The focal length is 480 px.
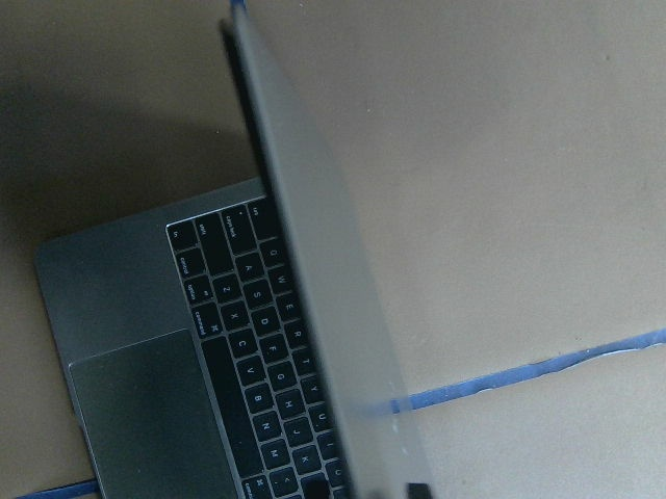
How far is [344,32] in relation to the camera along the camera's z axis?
339 mm

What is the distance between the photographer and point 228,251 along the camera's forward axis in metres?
0.329

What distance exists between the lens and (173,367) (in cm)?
32.8

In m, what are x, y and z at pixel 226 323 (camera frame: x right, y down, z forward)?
(-0.072, 0.048, 0.326)

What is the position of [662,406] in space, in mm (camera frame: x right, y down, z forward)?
(223, 105, 327)

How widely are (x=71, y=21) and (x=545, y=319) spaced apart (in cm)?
39.3

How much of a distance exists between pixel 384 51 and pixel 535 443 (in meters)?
0.288

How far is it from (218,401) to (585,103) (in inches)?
12.77

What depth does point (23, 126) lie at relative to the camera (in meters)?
0.340

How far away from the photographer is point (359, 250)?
0.323m

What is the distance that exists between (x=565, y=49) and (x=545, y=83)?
28mm

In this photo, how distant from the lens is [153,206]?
336 mm

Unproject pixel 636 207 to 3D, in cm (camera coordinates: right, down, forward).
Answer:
(20.8, -3.1, 33.2)

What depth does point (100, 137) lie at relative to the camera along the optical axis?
339 millimetres

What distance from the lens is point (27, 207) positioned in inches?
13.28

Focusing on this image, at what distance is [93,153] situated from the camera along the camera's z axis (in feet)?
1.110

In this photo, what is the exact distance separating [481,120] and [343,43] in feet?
0.361

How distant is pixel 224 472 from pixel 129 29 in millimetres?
314
